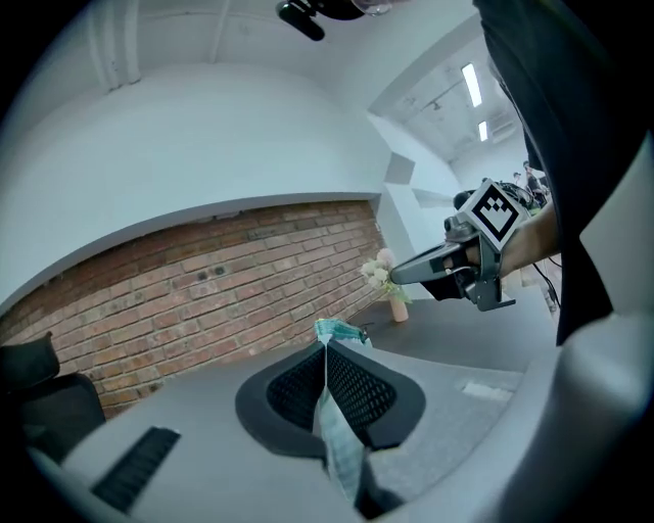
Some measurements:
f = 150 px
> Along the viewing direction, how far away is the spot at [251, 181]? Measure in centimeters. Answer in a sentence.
From the lens, the spot at [251, 181] is about 56.6 cm away.
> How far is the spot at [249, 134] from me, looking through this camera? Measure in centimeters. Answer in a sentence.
The range from the camera to the spot at [249, 134] is 60.2 cm.
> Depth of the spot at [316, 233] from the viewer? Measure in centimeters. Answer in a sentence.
In this image, the depth of the spot at [316, 233] is roughly 83.9 cm.
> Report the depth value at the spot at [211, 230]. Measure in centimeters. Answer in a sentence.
Along the camera's viewing axis, the spot at [211, 230] is 56.8 cm out.
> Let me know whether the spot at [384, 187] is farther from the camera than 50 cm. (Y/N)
Y
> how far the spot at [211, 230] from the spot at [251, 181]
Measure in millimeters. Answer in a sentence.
A straight line from the spot at [211, 230] to the spot at [251, 181] would be 274 mm long.
